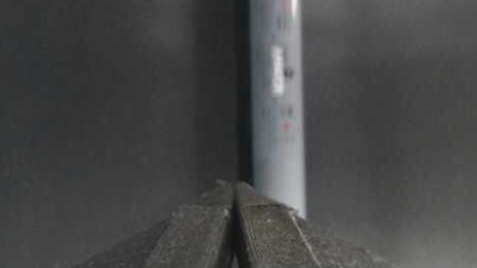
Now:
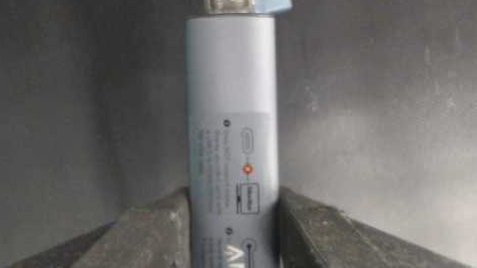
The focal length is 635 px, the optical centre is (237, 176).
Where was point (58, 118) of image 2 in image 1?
out of view
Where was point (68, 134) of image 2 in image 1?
out of view
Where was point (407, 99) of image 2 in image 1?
out of view
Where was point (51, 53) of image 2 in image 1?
out of view
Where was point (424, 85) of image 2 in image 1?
out of view
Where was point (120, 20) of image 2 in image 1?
out of view
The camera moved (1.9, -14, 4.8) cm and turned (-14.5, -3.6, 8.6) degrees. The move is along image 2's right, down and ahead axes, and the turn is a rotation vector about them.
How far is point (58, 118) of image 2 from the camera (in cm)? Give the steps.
In image 1: out of view, so can't triangulate
Depth: about 20.8 cm
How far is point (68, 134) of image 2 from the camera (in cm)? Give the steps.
In image 1: out of view, so can't triangulate
Depth: about 20.9 cm
